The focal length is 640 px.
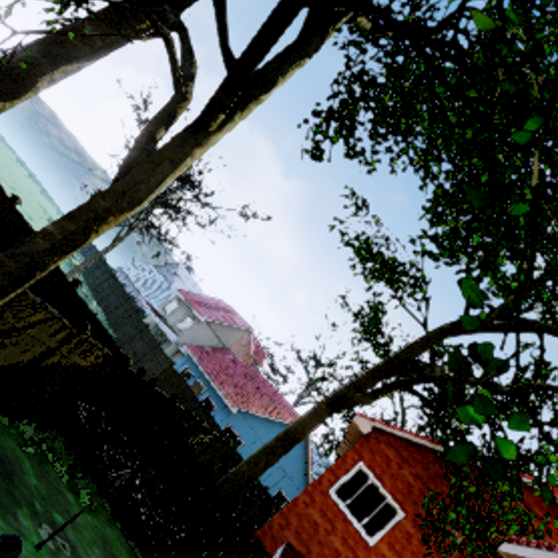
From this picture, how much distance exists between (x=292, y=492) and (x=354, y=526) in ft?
89.5

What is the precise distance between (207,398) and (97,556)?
32227 mm

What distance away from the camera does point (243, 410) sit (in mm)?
42322

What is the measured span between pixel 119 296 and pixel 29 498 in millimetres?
42492

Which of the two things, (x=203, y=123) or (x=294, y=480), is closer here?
(x=203, y=123)

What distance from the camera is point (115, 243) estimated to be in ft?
148

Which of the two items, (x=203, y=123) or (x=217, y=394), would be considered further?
(x=217, y=394)

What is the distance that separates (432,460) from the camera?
20.7 meters

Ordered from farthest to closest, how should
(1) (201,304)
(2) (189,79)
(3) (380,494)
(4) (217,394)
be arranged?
(1) (201,304) → (4) (217,394) → (3) (380,494) → (2) (189,79)

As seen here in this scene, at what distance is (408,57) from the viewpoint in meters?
9.04

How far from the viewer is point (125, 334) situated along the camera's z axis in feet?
155

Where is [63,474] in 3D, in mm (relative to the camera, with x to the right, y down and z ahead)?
(-4748, 4239, 14471)

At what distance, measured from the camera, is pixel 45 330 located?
37.7 ft

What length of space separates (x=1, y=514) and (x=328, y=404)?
1024 centimetres

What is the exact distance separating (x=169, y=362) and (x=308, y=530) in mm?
22415

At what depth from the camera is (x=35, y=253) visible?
655 cm

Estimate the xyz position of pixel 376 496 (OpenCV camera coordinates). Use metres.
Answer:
(3.05, 6.75, 20.62)

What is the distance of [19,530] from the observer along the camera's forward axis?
10476mm

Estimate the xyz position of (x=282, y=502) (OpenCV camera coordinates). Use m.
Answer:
(0.19, 15.55, 46.32)

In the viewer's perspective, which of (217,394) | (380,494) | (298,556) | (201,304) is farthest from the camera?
(201,304)

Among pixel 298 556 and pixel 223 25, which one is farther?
pixel 298 556

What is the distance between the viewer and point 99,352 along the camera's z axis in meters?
13.9

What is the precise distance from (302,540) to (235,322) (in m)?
41.9
